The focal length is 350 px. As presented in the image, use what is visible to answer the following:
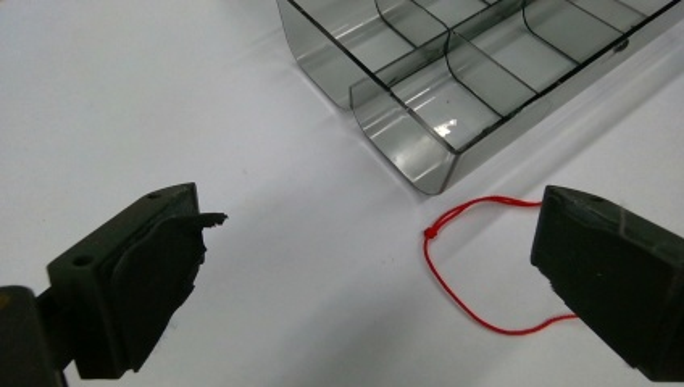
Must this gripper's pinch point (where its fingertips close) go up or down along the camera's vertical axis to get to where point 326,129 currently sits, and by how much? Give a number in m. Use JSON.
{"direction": "up", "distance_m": 0.039}

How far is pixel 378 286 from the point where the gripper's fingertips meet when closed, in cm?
4.5

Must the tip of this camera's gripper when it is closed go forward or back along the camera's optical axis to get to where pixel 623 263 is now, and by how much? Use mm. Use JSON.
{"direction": "back", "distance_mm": 47}

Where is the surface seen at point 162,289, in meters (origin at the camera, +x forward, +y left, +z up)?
(0.068, 0.035, -0.019)

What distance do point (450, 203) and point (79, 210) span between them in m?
0.18

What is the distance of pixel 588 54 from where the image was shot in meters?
0.19

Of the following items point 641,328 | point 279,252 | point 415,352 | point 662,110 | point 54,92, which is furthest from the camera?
point 54,92

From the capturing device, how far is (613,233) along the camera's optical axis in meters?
0.07

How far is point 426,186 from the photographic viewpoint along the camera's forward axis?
153 mm

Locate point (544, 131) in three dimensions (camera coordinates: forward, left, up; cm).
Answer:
(17.2, -10.1, 3.0)

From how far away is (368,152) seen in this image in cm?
17.2

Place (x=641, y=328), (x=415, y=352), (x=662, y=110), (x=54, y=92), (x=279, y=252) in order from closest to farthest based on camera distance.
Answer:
(x=641, y=328), (x=415, y=352), (x=279, y=252), (x=662, y=110), (x=54, y=92)

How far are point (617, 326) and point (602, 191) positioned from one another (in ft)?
0.37

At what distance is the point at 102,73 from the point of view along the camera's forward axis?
8.18 inches

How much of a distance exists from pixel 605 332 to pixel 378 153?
0.385 feet

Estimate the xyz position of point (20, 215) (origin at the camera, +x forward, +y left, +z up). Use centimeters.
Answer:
(16.8, 15.5, -1.1)

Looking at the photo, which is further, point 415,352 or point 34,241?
point 34,241

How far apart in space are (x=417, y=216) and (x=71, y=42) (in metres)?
0.24

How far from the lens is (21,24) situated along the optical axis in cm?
23.2

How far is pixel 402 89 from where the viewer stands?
0.19 metres

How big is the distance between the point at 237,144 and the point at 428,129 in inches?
3.98

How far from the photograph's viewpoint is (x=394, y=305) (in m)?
0.14

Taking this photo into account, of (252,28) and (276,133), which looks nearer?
(276,133)

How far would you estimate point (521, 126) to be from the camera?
0.14 m

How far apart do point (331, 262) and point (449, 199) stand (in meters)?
0.06

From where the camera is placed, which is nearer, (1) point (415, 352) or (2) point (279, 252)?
(1) point (415, 352)

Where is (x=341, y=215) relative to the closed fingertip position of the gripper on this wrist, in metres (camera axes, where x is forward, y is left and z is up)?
(0.046, 0.010, -0.003)
